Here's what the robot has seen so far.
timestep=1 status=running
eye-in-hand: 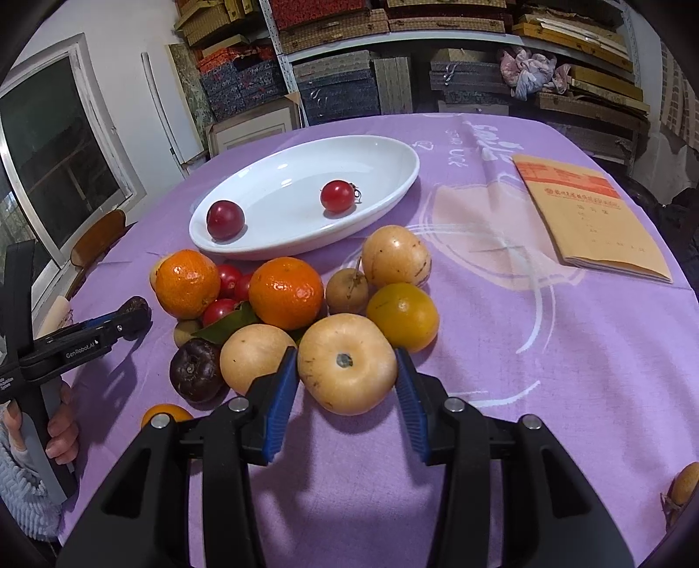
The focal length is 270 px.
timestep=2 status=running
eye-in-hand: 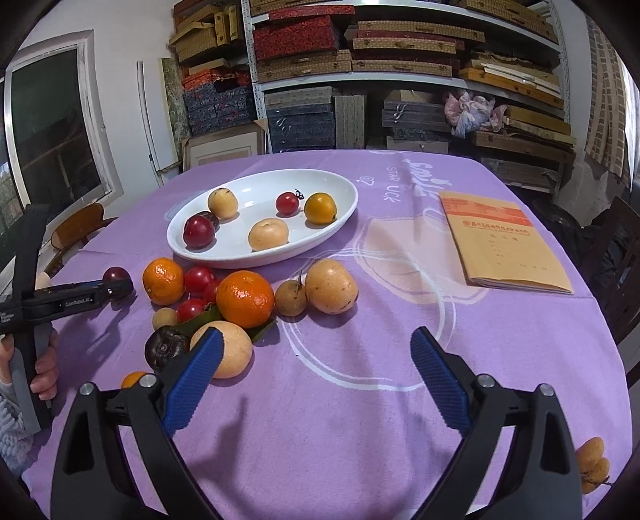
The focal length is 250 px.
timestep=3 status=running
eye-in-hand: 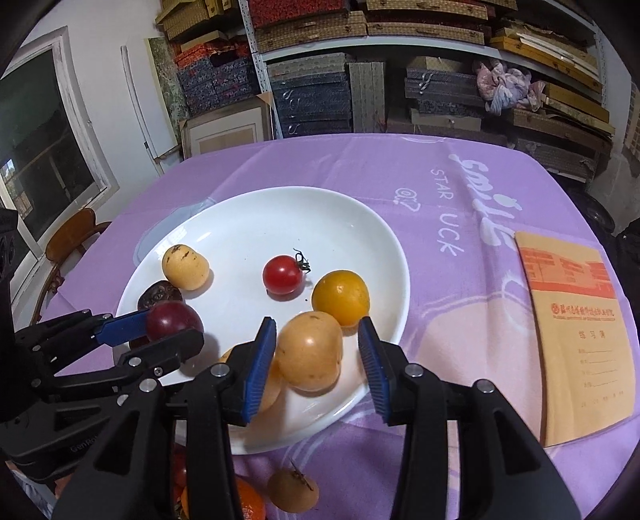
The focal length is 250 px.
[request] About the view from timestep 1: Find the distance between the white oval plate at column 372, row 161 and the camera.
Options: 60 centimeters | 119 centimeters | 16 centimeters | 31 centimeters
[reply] 31 centimeters
